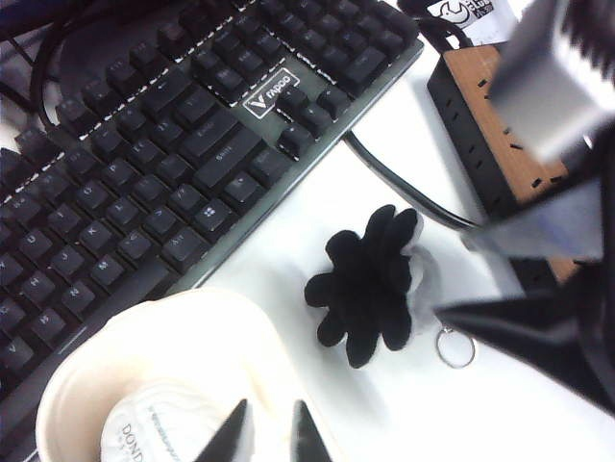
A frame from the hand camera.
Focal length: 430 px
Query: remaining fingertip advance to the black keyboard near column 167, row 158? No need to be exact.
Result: 182 millimeters
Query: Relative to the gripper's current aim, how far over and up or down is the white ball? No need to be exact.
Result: left: 60 millimeters / down: 93 millimeters
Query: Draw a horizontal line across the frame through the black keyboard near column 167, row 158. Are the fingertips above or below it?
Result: below
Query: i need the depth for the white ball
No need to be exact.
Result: 199 millimeters
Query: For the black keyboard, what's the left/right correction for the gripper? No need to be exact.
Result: left: 80 millimeters
